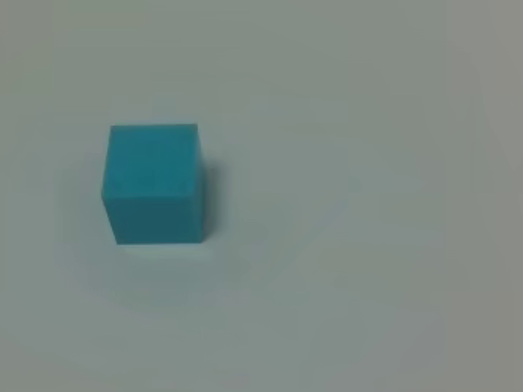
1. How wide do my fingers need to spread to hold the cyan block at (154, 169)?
4.4 cm
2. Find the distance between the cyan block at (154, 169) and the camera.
40.9 cm
